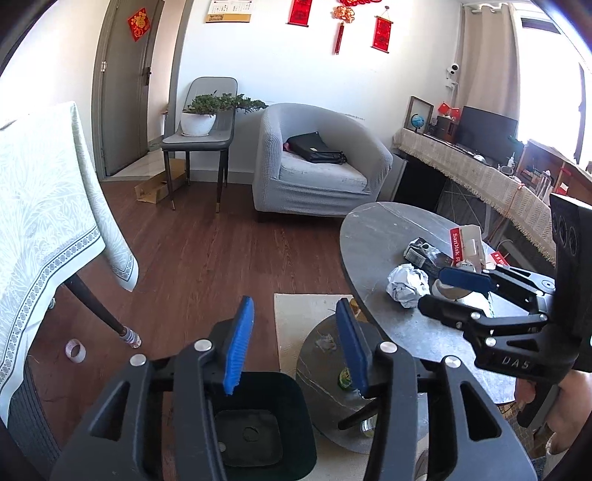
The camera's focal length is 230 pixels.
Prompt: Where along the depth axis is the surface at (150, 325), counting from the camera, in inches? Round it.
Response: 26 in

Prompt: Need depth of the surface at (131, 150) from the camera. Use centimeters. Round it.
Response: 184 cm

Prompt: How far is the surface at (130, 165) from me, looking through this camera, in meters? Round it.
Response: 1.86 m

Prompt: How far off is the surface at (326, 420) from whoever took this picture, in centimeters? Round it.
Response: 42 cm

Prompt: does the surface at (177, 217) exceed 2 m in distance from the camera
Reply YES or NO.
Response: NO

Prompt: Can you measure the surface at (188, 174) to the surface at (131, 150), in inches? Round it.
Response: 44 in

